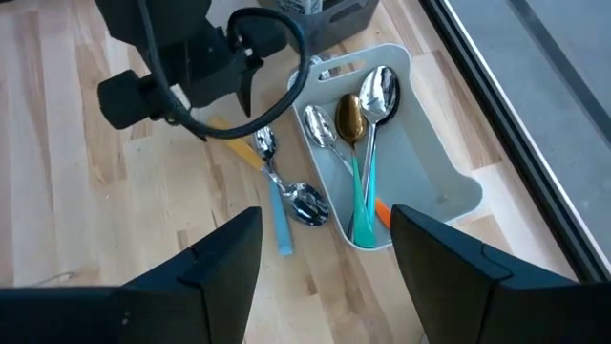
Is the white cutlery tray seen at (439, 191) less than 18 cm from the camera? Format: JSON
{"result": false}
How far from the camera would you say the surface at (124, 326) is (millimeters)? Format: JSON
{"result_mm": 37}
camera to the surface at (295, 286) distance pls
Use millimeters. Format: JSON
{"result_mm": 333}
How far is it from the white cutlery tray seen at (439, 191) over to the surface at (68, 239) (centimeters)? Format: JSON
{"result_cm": 42.1}
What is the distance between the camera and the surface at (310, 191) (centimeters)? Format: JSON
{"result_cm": 35.6}
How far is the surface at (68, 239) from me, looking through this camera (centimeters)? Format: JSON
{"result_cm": 34.8}
